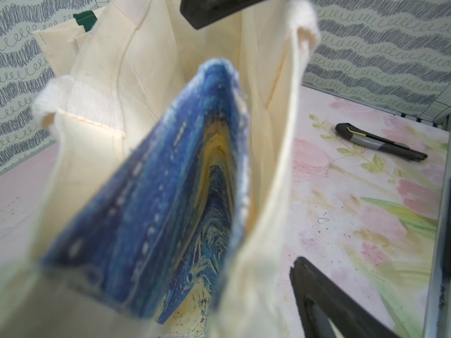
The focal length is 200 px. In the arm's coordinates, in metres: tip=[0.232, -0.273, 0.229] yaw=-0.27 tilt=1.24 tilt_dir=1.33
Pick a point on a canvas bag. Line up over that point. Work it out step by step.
Canvas bag: pixel (135, 60)
Spot straight below the gripper: (212, 325)
Error right in the image ≈ -0.056 m
Error up in the image ≈ 0.168 m
Image right, in the arm's axes = (cos(yaw), sin(yaw)) = (cos(-0.27), sin(-0.27)) = (0.964, -0.267)
Image up, in the arm's axes = (-sin(yaw), cos(yaw)) = (0.267, 0.964)
Move = error right · image right + error up · image up = -0.056 · (0.964, -0.267) + 0.168 · (0.267, 0.964) = (-0.009, 0.177) m
Target = tip + move = (0.232, -0.273) + (-0.009, 0.177) = (0.223, -0.096) m
Distance to move = √((-0.009)² + 0.177²) = 0.177 m
Lined up already (within 0.02 m)? 0.177 ≥ 0.02, so no
